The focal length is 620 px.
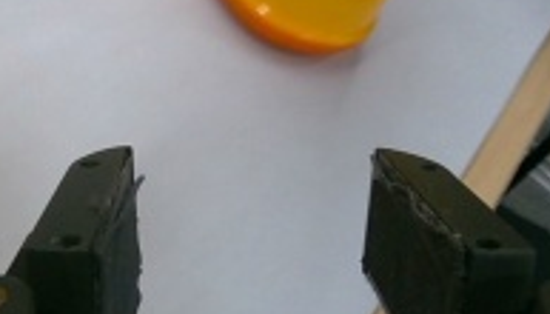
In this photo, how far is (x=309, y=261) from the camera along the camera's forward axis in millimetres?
199

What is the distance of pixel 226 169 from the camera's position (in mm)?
205

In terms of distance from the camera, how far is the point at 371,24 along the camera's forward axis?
0.789 ft

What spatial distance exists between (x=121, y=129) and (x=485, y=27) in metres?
0.194

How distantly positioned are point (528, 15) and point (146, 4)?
0.200m

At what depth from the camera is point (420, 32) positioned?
0.287 meters

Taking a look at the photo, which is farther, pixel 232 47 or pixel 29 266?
pixel 232 47

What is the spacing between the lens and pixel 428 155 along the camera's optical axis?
246 millimetres

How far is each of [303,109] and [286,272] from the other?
67 millimetres

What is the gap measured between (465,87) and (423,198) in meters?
0.197

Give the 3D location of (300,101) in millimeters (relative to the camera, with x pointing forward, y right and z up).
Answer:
(235, 9, 20)

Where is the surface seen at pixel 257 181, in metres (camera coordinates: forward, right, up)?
(0.207, -0.006, -0.008)

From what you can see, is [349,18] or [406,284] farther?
[349,18]

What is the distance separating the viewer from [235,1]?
0.235 m

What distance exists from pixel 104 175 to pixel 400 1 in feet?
0.739

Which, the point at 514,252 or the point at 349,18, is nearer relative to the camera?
the point at 514,252

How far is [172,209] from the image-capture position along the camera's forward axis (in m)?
0.188

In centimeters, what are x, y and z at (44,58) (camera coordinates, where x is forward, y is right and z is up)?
(19.9, -7.6, 3.2)

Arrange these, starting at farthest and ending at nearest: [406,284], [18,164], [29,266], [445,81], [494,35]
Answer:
[494,35] → [445,81] → [18,164] → [406,284] → [29,266]

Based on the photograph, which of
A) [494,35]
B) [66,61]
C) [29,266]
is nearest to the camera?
[29,266]

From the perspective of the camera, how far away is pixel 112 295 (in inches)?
3.27

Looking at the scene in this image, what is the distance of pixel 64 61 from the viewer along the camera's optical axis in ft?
0.663

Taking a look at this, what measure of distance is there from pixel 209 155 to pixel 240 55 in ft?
0.160
